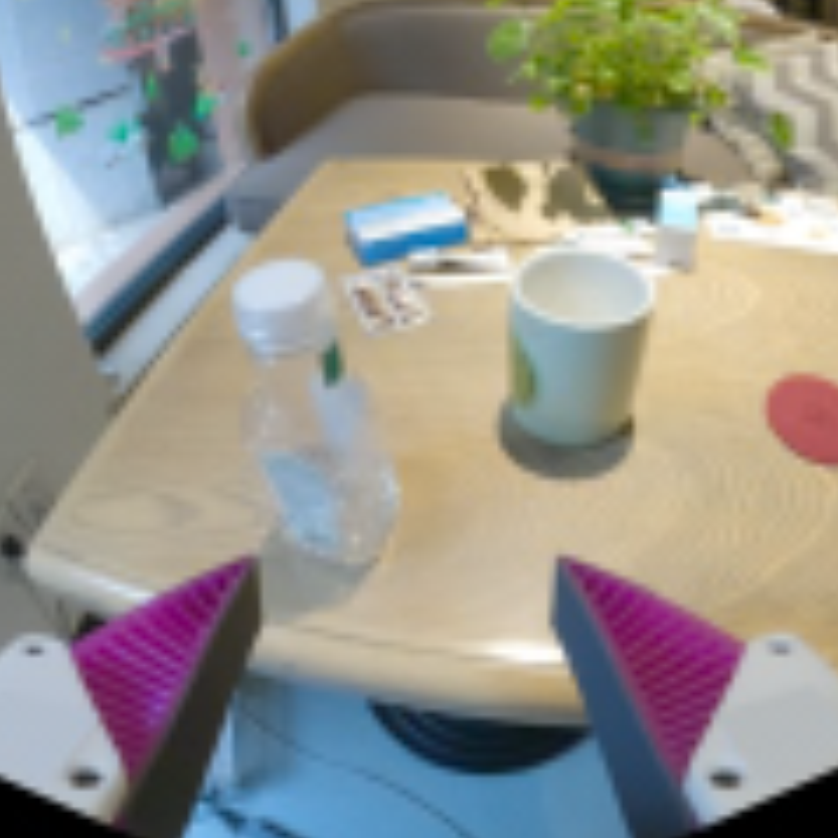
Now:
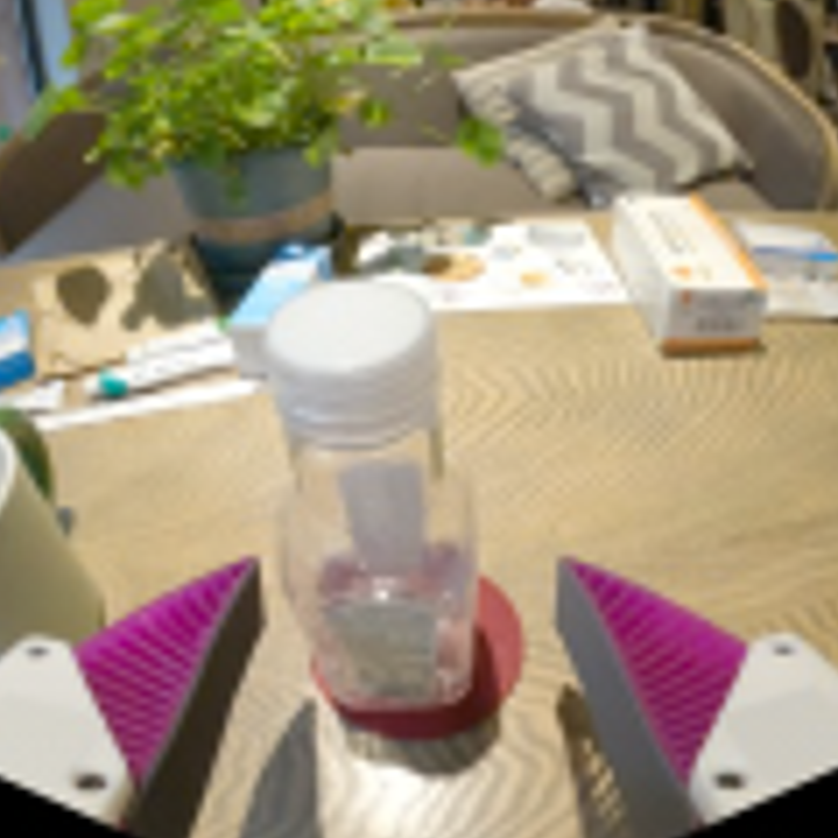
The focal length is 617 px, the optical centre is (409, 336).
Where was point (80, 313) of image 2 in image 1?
[507, 201]
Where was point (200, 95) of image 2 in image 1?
[632, 60]
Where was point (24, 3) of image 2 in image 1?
out of view
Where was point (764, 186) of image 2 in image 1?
out of view
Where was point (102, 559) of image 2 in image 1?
hidden
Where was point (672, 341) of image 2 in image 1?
out of view
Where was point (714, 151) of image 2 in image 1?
out of view
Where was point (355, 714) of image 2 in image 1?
[802, 449]
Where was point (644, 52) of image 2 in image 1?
out of view
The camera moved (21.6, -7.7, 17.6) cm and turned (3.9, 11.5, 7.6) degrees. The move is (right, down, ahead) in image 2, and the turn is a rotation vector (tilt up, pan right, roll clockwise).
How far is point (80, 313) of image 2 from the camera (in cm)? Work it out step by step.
Match in image 1: (507, 201)
Lens distortion: too large to triangulate
Depth by eye ~ 43.2 cm
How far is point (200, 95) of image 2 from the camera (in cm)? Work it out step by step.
Match in image 1: (632, 60)
Lens distortion: too large to triangulate
Depth by eye ~ 39.3 cm
